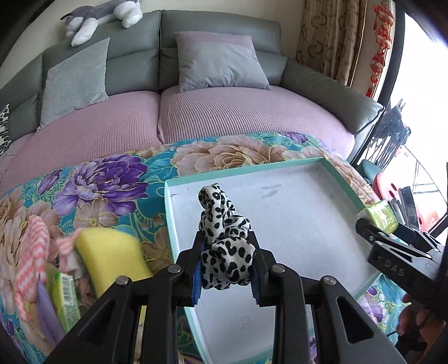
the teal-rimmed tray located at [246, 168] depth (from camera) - 25.3 cm
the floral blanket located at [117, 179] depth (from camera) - 25.3 cm
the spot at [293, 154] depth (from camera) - 33.6 cm
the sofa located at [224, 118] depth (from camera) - 43.4 cm
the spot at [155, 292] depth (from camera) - 6.1 cm
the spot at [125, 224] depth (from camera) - 20.3 cm
